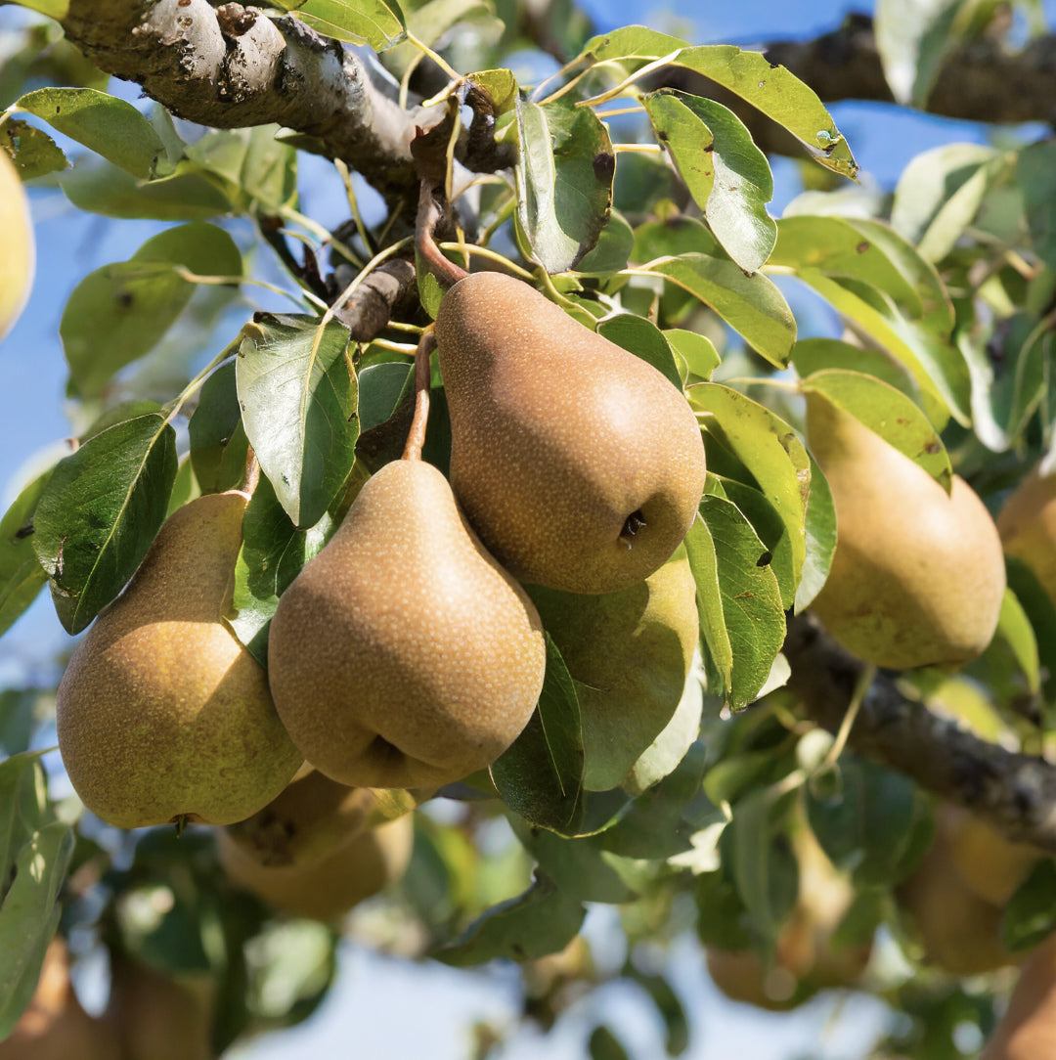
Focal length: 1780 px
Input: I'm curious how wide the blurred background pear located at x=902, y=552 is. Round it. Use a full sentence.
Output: Edge to edge, the blurred background pear located at x=902, y=552 spans 7 centimetres.
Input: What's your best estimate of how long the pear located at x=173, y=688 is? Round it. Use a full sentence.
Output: Lengthwise, the pear located at x=173, y=688 comes in at around 8 centimetres.
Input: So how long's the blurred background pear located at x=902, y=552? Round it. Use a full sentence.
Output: The true length of the blurred background pear located at x=902, y=552, not its pixel size, is 10 centimetres.
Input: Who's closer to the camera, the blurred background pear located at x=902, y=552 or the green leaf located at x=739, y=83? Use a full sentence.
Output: When the blurred background pear located at x=902, y=552 and the green leaf located at x=739, y=83 are compared by distance to the camera, the closer is the green leaf.
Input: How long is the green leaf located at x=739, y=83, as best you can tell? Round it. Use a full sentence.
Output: The physical length of the green leaf located at x=739, y=83 comes to roughly 8 centimetres.
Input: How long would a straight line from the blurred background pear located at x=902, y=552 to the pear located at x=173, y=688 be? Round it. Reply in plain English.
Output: Straight-line distance, the blurred background pear located at x=902, y=552 to the pear located at x=173, y=688: 27 centimetres.
